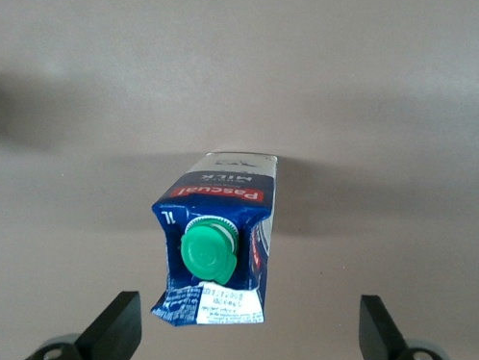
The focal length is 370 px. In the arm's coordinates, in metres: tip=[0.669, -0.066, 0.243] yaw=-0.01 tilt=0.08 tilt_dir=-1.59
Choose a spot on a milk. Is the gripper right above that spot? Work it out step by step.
Milk: at (216, 243)
Going straight down, the gripper lands at: (256, 270)
Gap right in the image ≈ -0.021 m
Gap up in the image ≈ 0.019 m
Image right, in the arm's axes = (cos(yaw), sin(yaw)) = (cos(-0.01), sin(-0.01)) = (1.000, -0.010)
Image up, in the arm's axes = (-sin(yaw), cos(yaw)) = (0.010, 1.000)
Move = gap right · image right + gap up · image up = -0.021 · (1.000, -0.010) + 0.019 · (0.010, 1.000) = (-0.021, 0.019) m
Goal = tip + move = (0.669, -0.066) + (-0.021, 0.019) = (0.648, -0.047) m
Distance to move = √((-0.021)² + 0.019²) = 0.028 m
Lined up (within 0.02 m)? 0.028 ≥ 0.02, so no
